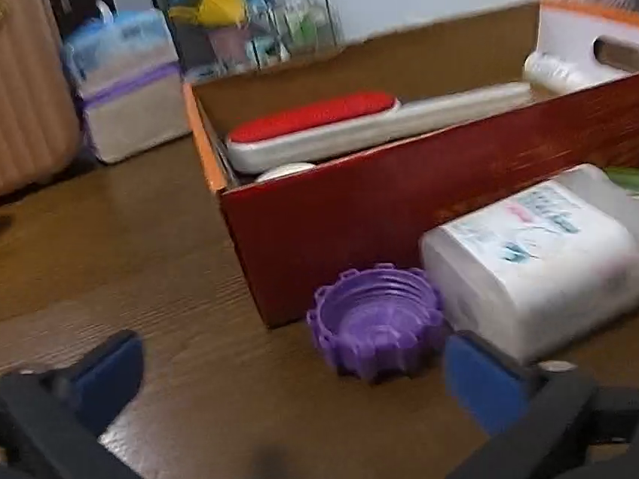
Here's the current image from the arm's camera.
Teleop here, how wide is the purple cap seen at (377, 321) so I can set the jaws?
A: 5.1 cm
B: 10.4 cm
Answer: A
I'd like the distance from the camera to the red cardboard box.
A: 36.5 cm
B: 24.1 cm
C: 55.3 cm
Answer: B
